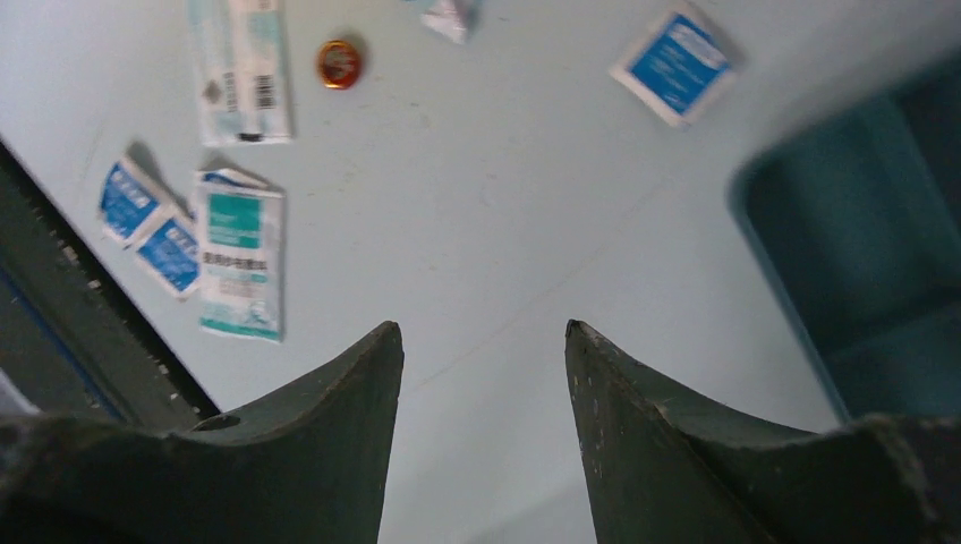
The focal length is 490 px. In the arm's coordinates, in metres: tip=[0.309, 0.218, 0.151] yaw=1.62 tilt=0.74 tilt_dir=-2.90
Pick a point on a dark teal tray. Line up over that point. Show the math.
Dark teal tray: at (849, 197)
Where the gripper would land: (525, 265)
Gap right in the image: about 0.163 m
Gap up in the image: about 0.039 m
Image right, in the arm's axes = (cos(yaw), sin(yaw)) = (cos(1.62), sin(1.62)) = (-0.049, 0.999)
Image up, in the arm's axes = (-sin(yaw), cos(yaw)) = (-0.999, -0.049)
Move = gap right * image right + gap up * image up = 0.163 * (-0.049, 0.999) + 0.039 * (-0.999, -0.049) = (-0.047, 0.161) m
Target = tip + move = (0.309, 0.218) + (-0.047, 0.161) = (0.262, 0.379) m
Length of the move = sqrt((-0.047)^2 + 0.161^2) = 0.168 m
Lined up before moving (within 0.02 m)? 0.168 >= 0.02, so no
